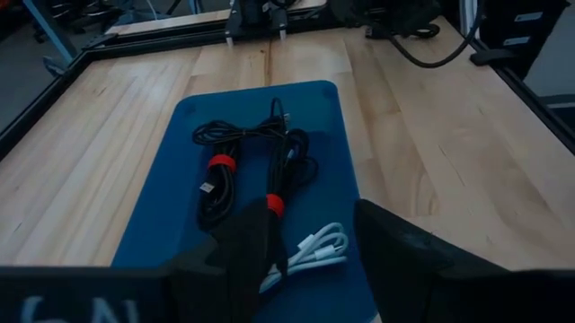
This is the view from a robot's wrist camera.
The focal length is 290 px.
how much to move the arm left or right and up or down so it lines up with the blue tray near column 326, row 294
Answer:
2.0 cm right / 12.5 cm down.
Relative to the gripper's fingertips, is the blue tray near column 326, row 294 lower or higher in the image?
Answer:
Lower.
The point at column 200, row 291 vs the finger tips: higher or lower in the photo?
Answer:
Lower.
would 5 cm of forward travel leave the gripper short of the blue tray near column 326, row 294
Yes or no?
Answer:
Yes.
